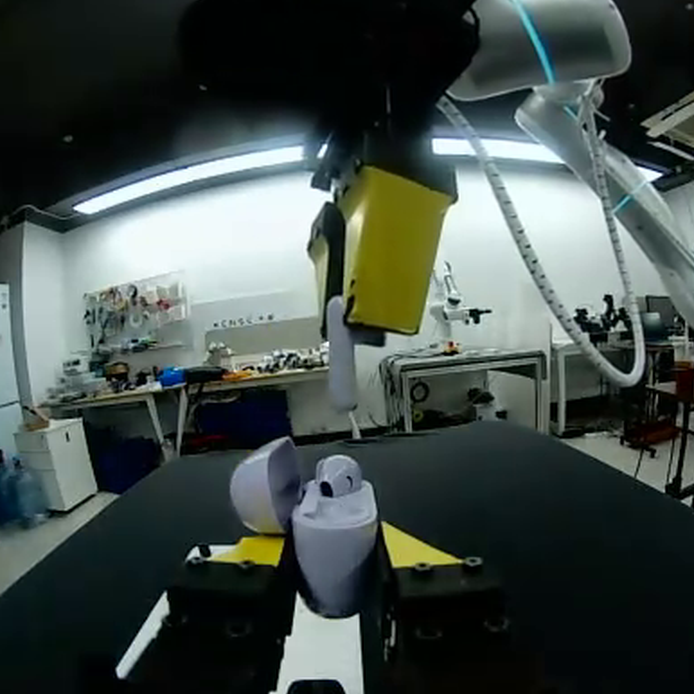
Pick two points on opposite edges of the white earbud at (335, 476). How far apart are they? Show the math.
True span ≈ 1.4 cm
Endpoints: (315, 481), (360, 470)
Apparent span = √((360 − 315)² + (481 − 470)²) = 46 px
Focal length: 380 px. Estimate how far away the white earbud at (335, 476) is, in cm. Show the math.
Distance = focal length × true span / apparent span = 380 × 1.4 / 46 = 11.6 cm
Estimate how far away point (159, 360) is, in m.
3.091
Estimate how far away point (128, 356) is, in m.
3.091
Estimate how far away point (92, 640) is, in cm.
19.1
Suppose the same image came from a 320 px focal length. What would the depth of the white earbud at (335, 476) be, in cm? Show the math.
Distance = focal length × true span / apparent span = 320 × 1.4 / 46 = 9.7 cm
